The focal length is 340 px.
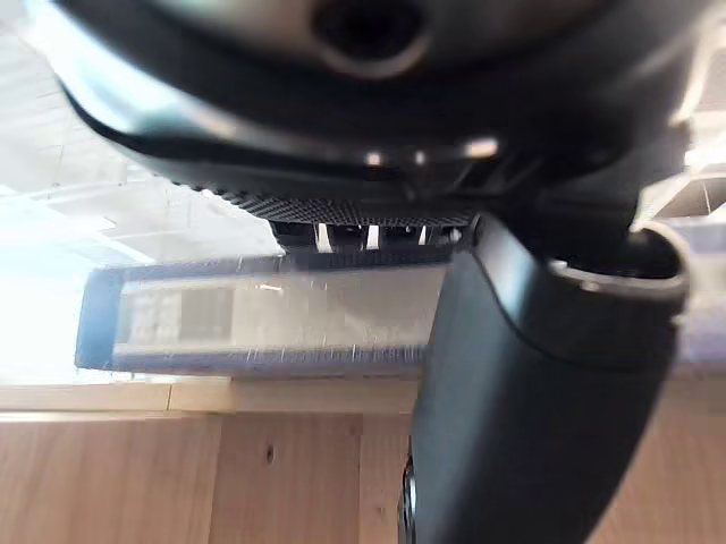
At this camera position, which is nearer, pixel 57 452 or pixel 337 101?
pixel 337 101

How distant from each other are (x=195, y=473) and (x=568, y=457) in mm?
194

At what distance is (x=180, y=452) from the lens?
17.3 cm

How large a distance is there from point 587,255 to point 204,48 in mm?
55

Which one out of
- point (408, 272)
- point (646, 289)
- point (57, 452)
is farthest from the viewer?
point (57, 452)

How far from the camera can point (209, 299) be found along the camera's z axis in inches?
4.80

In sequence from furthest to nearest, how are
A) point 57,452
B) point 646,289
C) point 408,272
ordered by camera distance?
point 57,452
point 408,272
point 646,289

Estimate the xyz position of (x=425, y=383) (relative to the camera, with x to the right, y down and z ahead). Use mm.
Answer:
(11, 20, 74)

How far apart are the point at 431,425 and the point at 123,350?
0.12 metres

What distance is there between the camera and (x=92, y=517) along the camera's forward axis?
0.14 metres

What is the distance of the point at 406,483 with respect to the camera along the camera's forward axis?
8.5 cm

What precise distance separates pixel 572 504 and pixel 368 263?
2.98 inches

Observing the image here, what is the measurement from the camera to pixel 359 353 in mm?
109

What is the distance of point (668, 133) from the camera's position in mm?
46

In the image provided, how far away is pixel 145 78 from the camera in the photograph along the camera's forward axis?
0.04 m

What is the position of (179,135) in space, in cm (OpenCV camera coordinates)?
(-2.9, -2.3, 5.0)

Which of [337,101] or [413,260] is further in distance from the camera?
[413,260]

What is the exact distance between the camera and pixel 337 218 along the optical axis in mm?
78

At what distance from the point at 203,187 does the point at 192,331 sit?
0.248 feet

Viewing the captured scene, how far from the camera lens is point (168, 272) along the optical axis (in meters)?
0.13

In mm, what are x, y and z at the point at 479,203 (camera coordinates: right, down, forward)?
(17, -15, 58)

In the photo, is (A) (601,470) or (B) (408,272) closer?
(A) (601,470)

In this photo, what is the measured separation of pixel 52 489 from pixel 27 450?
0.02 meters
